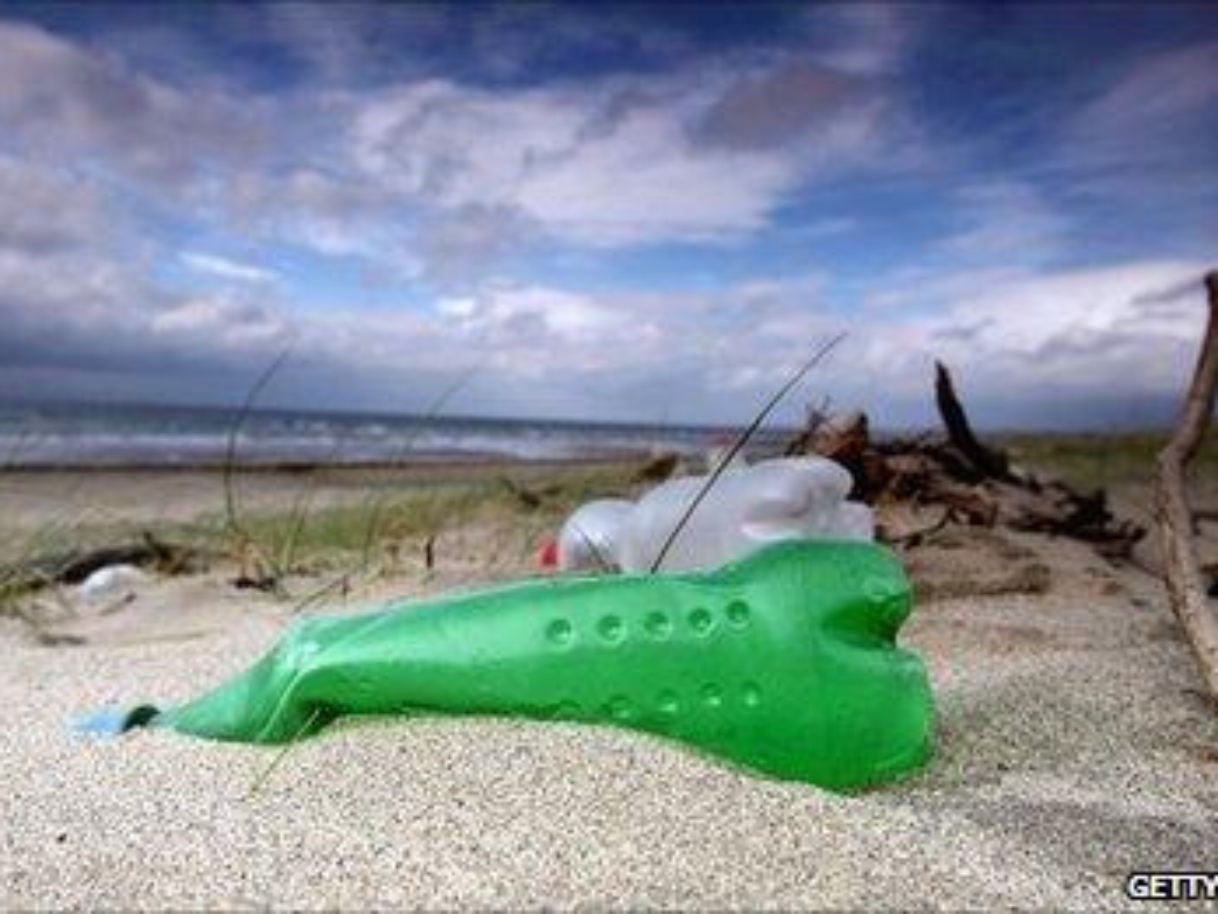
(1) What's the span of the plastic bottle located at (624, 667) along its longest direction? No need to be exact. Use a full sentence.
Solution: The estimated length of the plastic bottle located at (624, 667) is 13 inches.
(2) Which is the more distant of the plastic bottle located at (624, 667) and the driftwood located at (1191, 569)? Use a full sentence.
Solution: In terms of distance to the camera, between the plastic bottle located at (624, 667) and the driftwood located at (1191, 569) the larger belongs to the driftwood.
